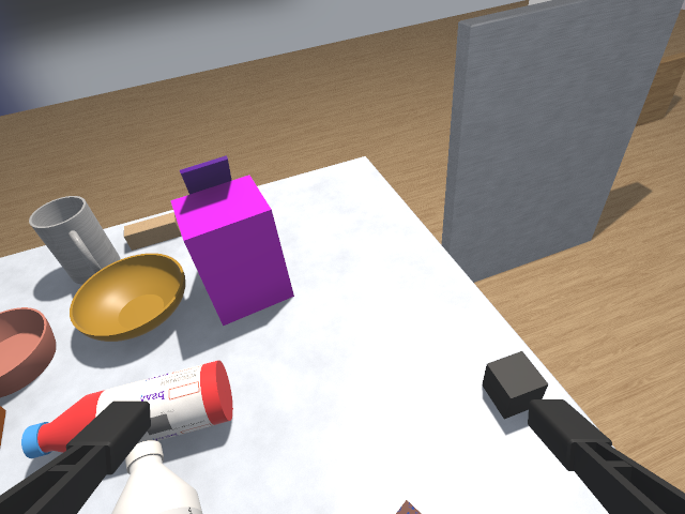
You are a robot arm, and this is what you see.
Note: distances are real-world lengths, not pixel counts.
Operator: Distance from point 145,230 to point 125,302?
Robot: 124 mm
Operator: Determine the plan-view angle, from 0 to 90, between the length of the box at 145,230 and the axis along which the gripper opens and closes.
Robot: 19°
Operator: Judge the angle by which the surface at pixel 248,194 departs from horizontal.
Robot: 0°
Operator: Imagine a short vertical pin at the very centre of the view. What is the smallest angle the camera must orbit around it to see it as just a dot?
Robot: 47°
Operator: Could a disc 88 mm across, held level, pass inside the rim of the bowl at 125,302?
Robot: yes
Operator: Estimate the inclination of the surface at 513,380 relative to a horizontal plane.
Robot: 0°
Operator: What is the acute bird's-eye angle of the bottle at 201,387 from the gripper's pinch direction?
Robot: 13°
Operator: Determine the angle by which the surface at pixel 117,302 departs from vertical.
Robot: 63°
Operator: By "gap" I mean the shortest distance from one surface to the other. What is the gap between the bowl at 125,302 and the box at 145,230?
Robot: 72 mm
